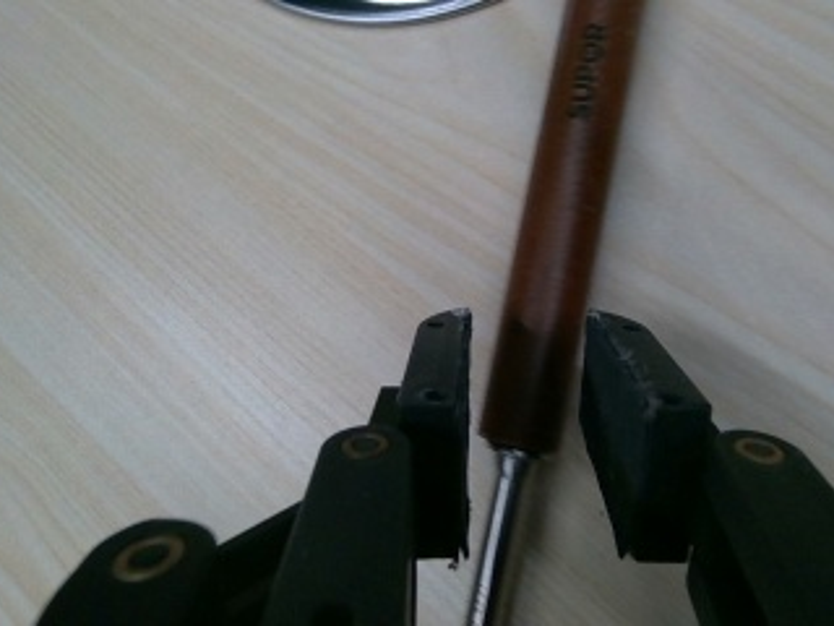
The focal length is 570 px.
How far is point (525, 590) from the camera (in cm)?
12.4
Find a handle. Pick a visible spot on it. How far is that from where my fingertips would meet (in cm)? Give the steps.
Where the fingertips would meet: at (515, 345), depth: about 11.2 cm
Handle: at (572, 168), depth: about 12.3 cm
Forward = object depth - fingertip depth = 12.3 - 11.2 = 1.1 cm
Right of the fingertips: about 1.3 cm
Down from the fingertips: about -3.8 cm
Straight-line distance = sqrt(forward^2 + right^2 + down^2) = sqrt(1.1^2 + 1.3^2 + (-3.8)^2) = 4.2 cm
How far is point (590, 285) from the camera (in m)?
0.13
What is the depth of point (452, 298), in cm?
13.5
